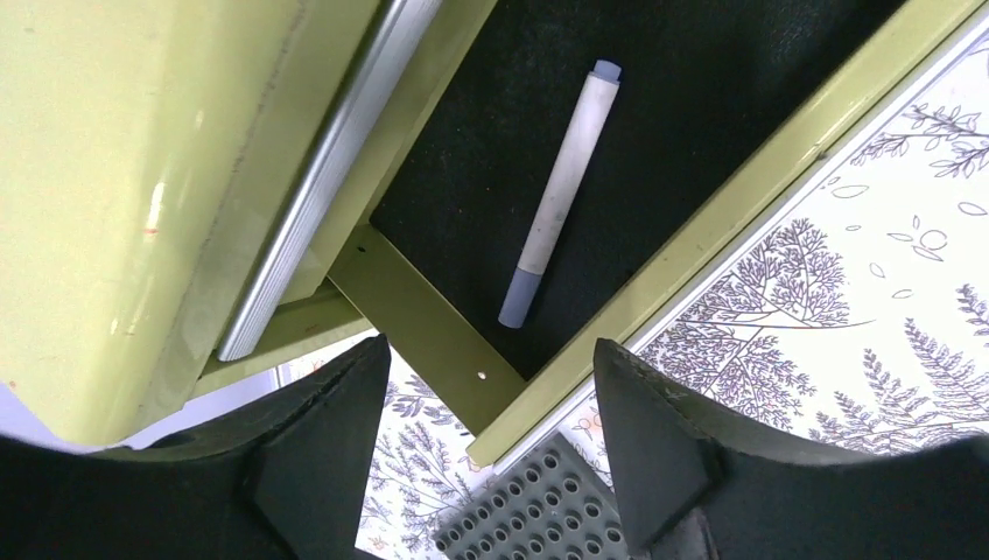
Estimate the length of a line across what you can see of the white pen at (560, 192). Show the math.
Real size ~ 12.3 cm
Opposite edges: (510, 327), (610, 61)
Apparent size = sqrt((610 - 510)**2 + (327 - 61)**2) = 284 px
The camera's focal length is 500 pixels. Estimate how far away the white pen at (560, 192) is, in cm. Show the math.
Depth = focal length * real size / apparent size = 500 * 12.3 / 284 = 21.7 cm
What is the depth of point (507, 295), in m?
0.240
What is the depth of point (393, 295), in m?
0.246
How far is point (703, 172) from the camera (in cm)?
19.8
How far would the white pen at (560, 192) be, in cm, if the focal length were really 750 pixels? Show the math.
Depth = focal length * real size / apparent size = 750 * 12.3 / 284 = 32.5 cm
